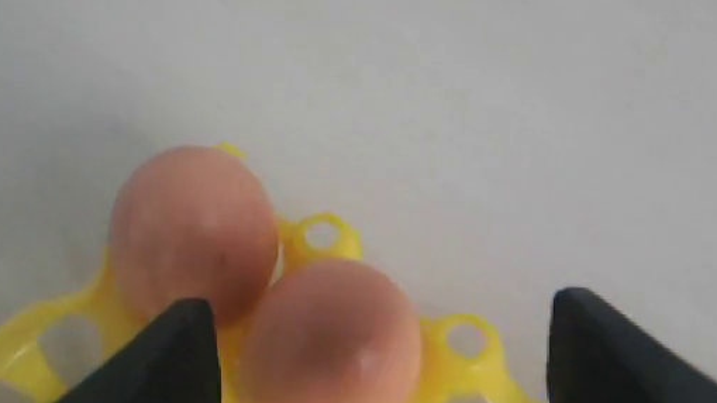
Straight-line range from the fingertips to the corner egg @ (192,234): 6.6 centimetres.
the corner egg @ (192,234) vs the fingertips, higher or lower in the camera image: Higher.
